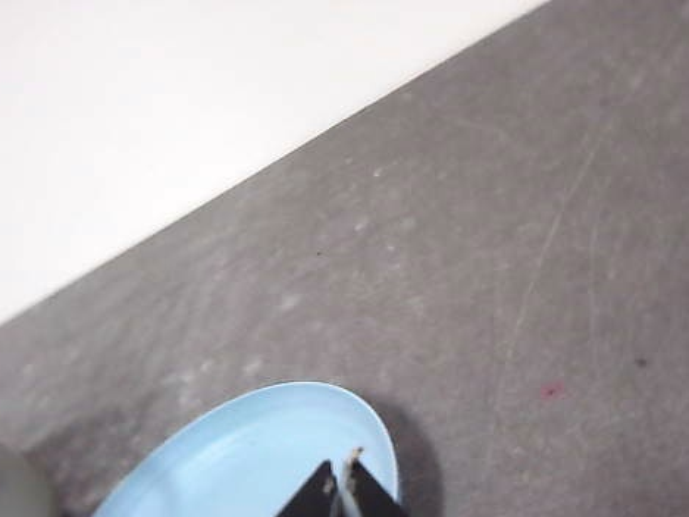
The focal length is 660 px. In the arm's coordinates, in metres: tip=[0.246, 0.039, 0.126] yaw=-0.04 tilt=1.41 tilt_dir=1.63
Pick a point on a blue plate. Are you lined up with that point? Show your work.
Blue plate: pixel (210, 507)
Spot straight below the gripper: below the picture
Gap right in the picture ~ -0.142 m
Gap up in the picture ~ 0.154 m
Picture right, in the arm's axes = (cos(yaw), sin(yaw)) = (cos(-0.04), sin(-0.04)) = (0.999, -0.040)
Picture up, in the arm's axes = (-sin(yaw), cos(yaw)) = (0.040, 0.999)
Move = gap right * picture right + gap up * picture up = -0.142 * (0.999, -0.040) + 0.154 * (0.040, 0.999) = (-0.136, 0.160) m
New position = tip + move = (0.246, 0.039) + (-0.136, 0.160) = (0.110, 0.199) m
Length of the move = sqrt((-0.136)**2 + 0.160**2) = 0.210 m
Lined up (within 0.02 m)? 0.210 >= 0.02, so no
